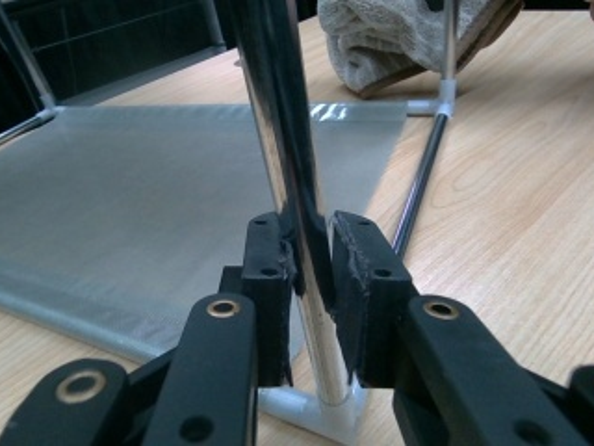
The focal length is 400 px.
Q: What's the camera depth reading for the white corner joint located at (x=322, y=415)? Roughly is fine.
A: Around 13 cm.
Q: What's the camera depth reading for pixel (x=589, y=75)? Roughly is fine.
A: Around 35 cm.
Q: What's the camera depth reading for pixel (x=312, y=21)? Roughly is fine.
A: Around 69 cm.
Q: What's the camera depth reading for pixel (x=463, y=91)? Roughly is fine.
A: Around 36 cm.
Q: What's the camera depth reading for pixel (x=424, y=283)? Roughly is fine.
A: Around 19 cm.
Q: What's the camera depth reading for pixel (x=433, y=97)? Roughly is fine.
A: Around 36 cm.
